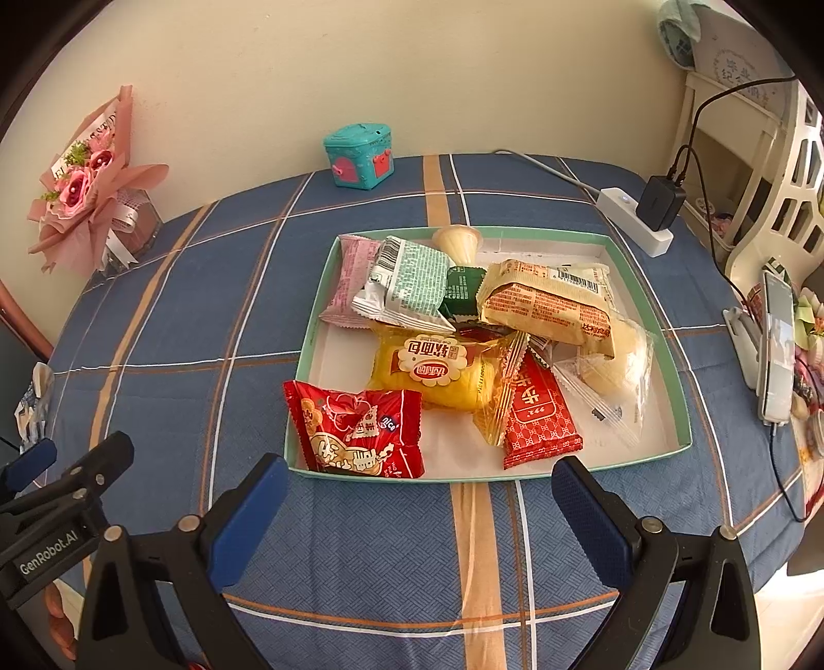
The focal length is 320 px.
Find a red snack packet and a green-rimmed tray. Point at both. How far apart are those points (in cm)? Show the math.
Red snack packet: at (367, 433), depth ≈ 16.7 cm
Green-rimmed tray: at (336, 356), depth ≈ 25.0 cm
Offset across the image ≈ 5.8 cm
Depth offset = 25.0 - 16.7 = 8.3 cm
Total distance = √(offset across the image² + depth offset²) = √(5.8² + 8.3²) = 10.1 cm
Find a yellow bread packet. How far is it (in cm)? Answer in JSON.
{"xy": [550, 303], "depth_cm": 18.1}
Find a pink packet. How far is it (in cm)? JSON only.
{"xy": [359, 250], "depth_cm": 26.5}
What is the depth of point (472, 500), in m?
0.19
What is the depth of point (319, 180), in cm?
43.4
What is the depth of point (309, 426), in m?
0.17
